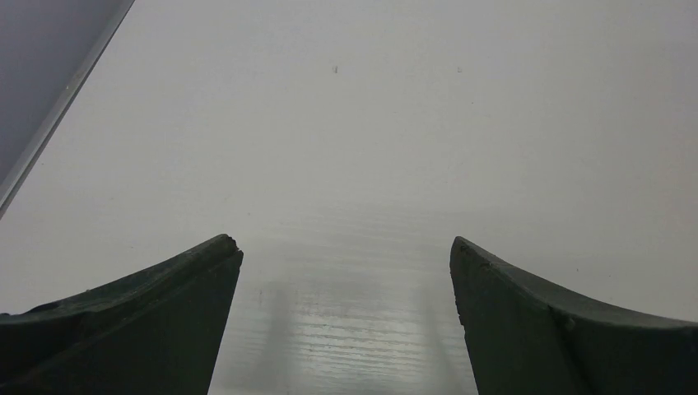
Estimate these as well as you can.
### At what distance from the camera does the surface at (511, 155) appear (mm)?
230 millimeters.

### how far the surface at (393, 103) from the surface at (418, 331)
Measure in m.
0.156 meters.

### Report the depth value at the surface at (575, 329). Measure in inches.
2.6 inches.

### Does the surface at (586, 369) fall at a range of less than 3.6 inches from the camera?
Yes.

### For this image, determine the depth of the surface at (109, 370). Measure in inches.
2.8 inches.

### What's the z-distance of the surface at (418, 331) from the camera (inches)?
7.1 inches.

